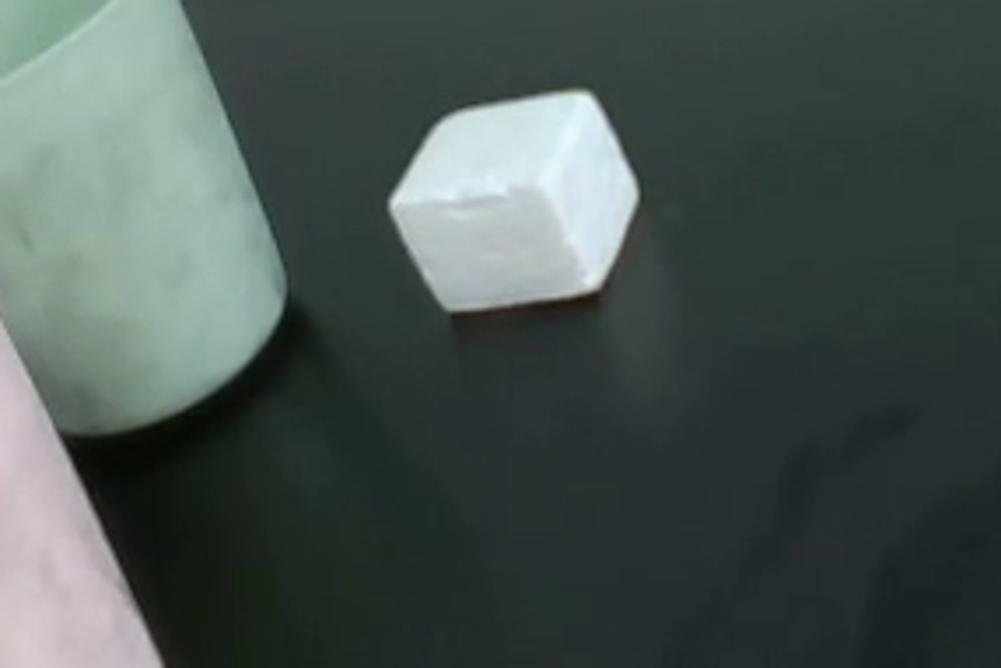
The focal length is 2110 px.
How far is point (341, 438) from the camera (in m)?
0.383
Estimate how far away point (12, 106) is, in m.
0.377
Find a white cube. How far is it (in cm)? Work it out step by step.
Pixel: (519, 201)
Edges: (398, 224), (633, 185)
Span in the image = √((633 - 398)² + (224 - 185)²) = 238 px
Physical span ≈ 4.6 cm
Distance = focal length · physical span / span in the image = 2110 · 4.6 / 238 = 40.8 cm
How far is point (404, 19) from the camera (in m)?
0.527
